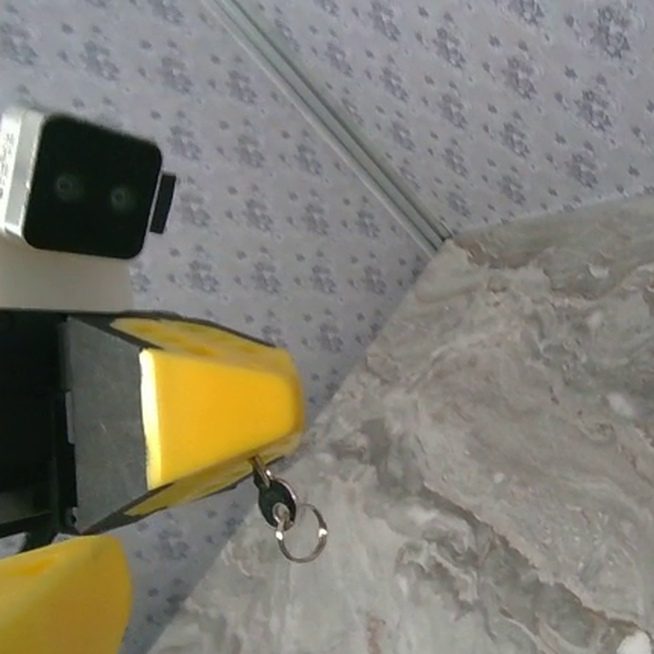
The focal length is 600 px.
(1) How far into the scene is the key seen at x=275, y=504, counting from the camera?
Solution: ~0.157 m
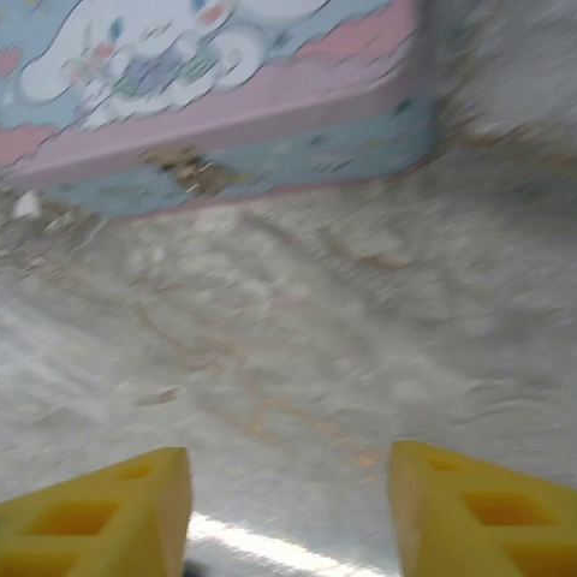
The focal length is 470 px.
(2) How far into the scene is the tin seen at x=198, y=84, counting from the camera?
Solution: ~0.150 m
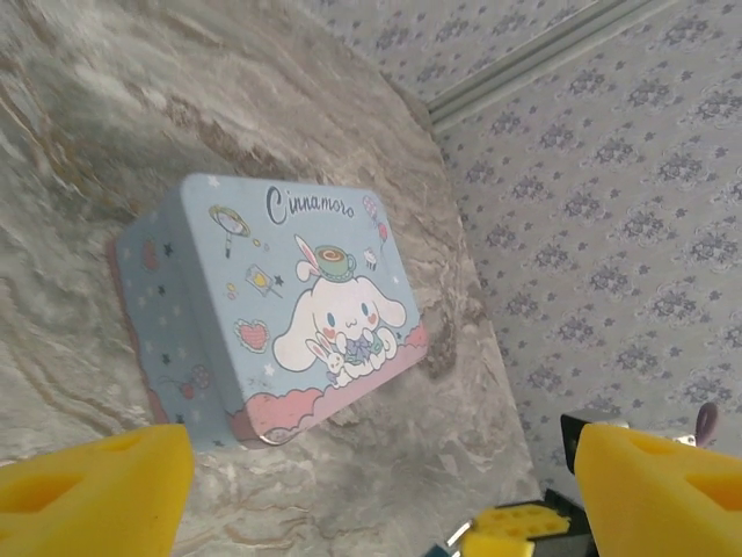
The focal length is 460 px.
(3) How far into the scene is the tin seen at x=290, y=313, counting from the camera?
Solution: ~0.234 m
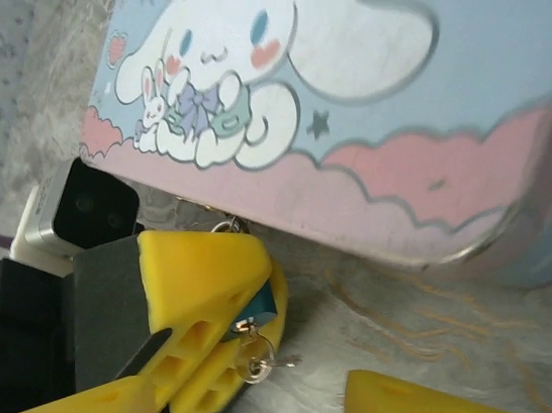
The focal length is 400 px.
(4) How far into the scene is the padlock seen at x=266, y=301, counting from the camera?
Solution: ~0.120 m
